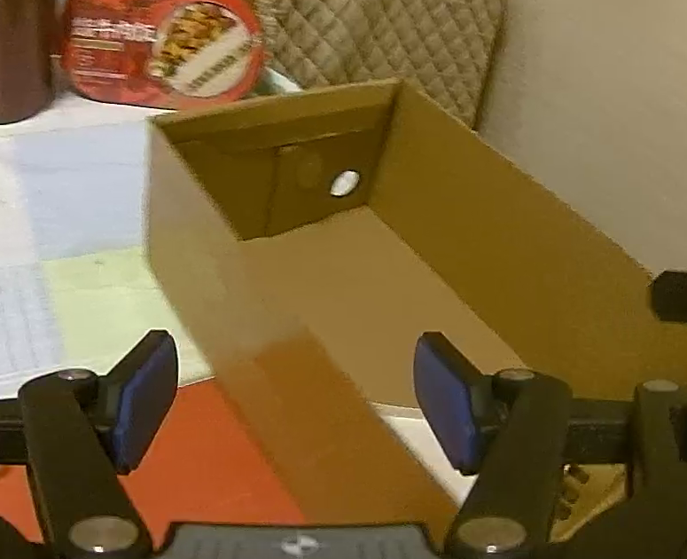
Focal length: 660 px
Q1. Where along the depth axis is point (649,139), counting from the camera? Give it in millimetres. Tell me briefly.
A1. Looks like 837 mm.

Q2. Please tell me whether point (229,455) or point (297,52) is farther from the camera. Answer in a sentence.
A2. It would be point (297,52).

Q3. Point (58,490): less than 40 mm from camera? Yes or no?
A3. no

